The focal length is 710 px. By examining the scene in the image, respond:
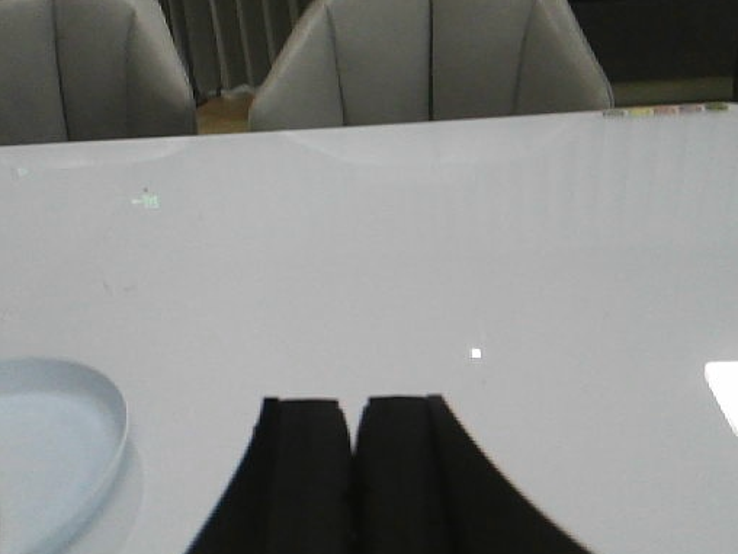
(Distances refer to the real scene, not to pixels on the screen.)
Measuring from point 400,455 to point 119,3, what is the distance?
1.191 metres

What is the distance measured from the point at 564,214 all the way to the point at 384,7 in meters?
0.527

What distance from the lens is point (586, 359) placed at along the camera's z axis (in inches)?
16.88

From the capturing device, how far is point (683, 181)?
65.1 centimetres

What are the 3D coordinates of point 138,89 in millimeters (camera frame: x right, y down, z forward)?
(-362, -294, 1108)

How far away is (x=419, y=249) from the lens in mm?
568

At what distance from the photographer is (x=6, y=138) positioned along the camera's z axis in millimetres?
1167

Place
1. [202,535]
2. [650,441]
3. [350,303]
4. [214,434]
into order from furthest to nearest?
[350,303]
[214,434]
[650,441]
[202,535]

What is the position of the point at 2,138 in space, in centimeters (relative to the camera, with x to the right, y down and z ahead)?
(-60.7, -22.8, 116.4)

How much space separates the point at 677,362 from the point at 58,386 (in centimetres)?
36.7

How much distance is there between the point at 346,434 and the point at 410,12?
97.7 centimetres

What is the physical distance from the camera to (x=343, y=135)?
835 mm

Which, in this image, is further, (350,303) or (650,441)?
(350,303)

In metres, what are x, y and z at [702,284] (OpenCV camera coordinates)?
(0.224, 0.005, 0.494)

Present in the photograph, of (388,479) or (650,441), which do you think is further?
(650,441)

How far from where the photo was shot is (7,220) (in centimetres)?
68.3

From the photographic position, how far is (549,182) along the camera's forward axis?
2.197ft

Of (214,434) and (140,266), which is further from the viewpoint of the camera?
(140,266)

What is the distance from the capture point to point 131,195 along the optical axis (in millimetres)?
717

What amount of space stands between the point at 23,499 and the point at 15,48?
1.008m

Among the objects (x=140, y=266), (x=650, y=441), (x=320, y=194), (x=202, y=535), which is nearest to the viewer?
(x=202, y=535)

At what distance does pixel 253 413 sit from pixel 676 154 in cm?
50.7

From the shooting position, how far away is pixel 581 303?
1.586ft
